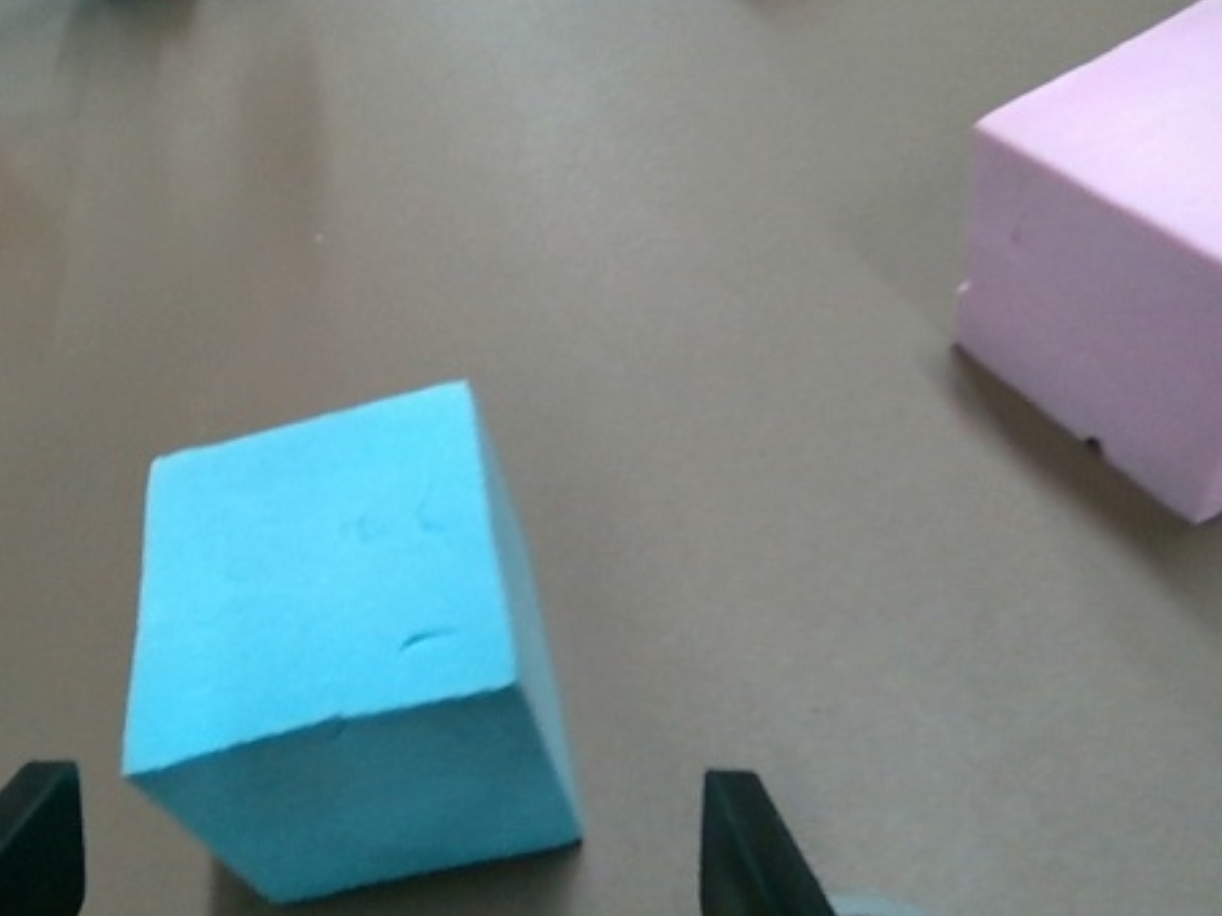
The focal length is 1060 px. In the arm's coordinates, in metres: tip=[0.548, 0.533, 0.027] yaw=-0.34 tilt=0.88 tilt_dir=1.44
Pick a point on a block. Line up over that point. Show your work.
Block: pixel (345, 709)
Where the gripper would land: (401, 791)
Gap right in the picture ~ -0.001 m
Gap up in the picture ~ 0.004 m
Picture right, in the arm's axes = (cos(yaw), sin(yaw)) = (cos(-0.34), sin(-0.34)) = (0.943, -0.333)
Picture up, in the arm's axes = (-sin(yaw), cos(yaw)) = (0.333, 0.943)
Move = gap right * picture right + gap up * picture up = -0.001 * (0.943, -0.333) + 0.004 * (0.333, 0.943) = (0.000, 0.004) m
Target = tip + move = (0.548, 0.533) + (0.000, 0.004) = (0.548, 0.537) m
Distance to move = sqrt(0.000**2 + 0.004**2) = 0.004 m
Already lined up (within 0.02 m)? 0.004 < 0.02, so yes
